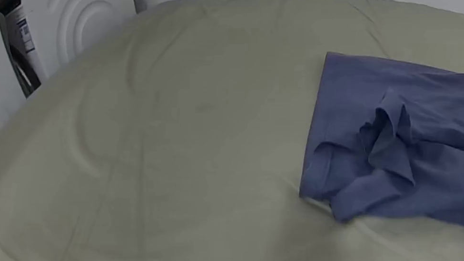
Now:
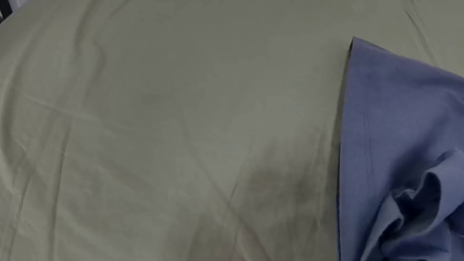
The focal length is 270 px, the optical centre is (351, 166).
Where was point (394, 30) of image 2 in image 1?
[359, 44]
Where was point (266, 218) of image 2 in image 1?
[288, 152]
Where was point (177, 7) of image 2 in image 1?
[200, 56]
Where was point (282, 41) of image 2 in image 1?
[281, 65]
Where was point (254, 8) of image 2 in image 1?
[256, 48]
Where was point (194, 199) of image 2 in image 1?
[242, 149]
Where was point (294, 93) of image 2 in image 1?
[295, 91]
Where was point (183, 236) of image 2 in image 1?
[238, 168]
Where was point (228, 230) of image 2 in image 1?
[266, 160]
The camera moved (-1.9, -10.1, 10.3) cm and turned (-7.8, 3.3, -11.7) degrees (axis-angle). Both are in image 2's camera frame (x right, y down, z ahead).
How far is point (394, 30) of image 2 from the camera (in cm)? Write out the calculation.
Match in image 1: (359, 44)
Lens distortion: too large to triangulate
Depth by eye ≈ 35.3 cm
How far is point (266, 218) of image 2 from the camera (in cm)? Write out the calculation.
Match in image 1: (288, 152)
Lens distortion: small
Corrected for the turn = (288, 152) rotated by (7.8, -3.3, 11.7) degrees = (278, 100)
Disparity in y = 100 - 218 = -118 px
Pixels from centre = 100 - 166 = -66 px
Depth = (focal length × move down - pixels from centre × move ahead) / disparity = (270 × (-10.1) - (-66) × 10.3) / (-118) = (-2727 - (-679.8)) / (-118) = -2047.2 / (-118) = 17.3 cm
